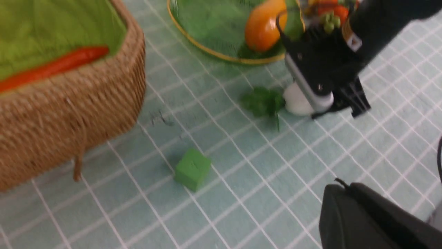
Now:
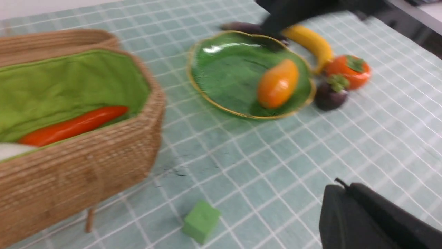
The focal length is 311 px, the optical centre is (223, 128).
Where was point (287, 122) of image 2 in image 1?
[277, 67]
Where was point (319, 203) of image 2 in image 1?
[310, 152]
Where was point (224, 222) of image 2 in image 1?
[216, 170]
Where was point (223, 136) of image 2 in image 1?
[211, 82]
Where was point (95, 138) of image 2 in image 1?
[72, 79]
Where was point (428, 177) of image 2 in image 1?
[418, 124]
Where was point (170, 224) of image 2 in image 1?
[161, 172]
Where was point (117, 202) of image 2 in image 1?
[106, 151]
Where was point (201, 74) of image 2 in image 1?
[184, 14]
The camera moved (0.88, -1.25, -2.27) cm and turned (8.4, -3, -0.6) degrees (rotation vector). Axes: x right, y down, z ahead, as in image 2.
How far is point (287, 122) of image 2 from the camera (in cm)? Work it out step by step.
Same point in image 1: (277, 67)
Lens distortion: small
With the camera's turn undone = (277, 67) rotated by (-8.4, 3, 0.6) degrees = (293, 114)
Shift in y = 114 - 122 = -8 px, too small to triangulate
Depth ≈ 57.7 cm
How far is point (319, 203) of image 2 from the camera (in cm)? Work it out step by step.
Same point in image 1: (310, 152)
Lens distortion: small
With the camera's turn undone = (310, 152) rotated by (-8.4, 3, 0.6) degrees = (330, 201)
Shift in x = 330 - 319 = 11 px
Pixels from centre = 330 - 223 = 107 px
Depth = (focal length * move right - pixels from centre * move ahead) / shift = (311 * 0.88 - 107 * (-2.27)) / 11 = (273.68 - (-242.89)) / 11 = 516.57 / 11 = 47.0 cm
